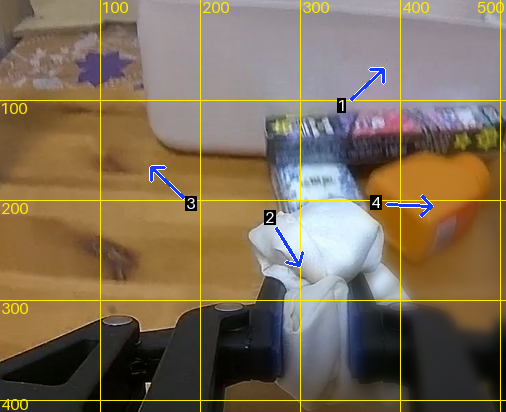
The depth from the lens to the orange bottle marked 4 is 275 mm.
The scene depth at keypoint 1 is 306 mm.
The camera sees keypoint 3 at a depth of 359 mm.
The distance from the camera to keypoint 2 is 136 mm.
